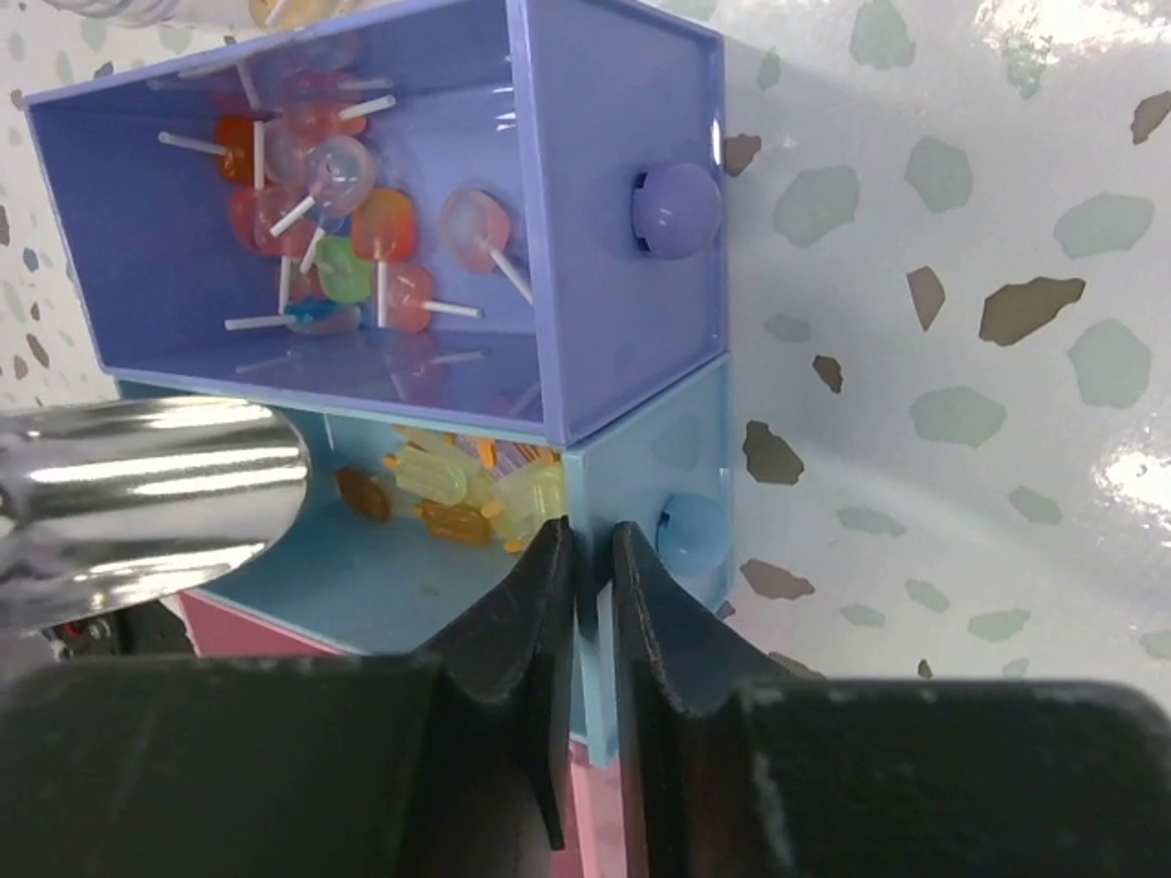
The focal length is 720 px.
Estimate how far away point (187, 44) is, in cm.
25.0
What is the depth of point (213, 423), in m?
0.208
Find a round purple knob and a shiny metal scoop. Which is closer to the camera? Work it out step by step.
Round purple knob: at (677, 214), depth ≈ 13.7 cm
Shiny metal scoop: at (136, 502), depth ≈ 19.2 cm
Depths: 13.7 < 19.2
Answer: round purple knob
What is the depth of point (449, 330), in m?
0.226
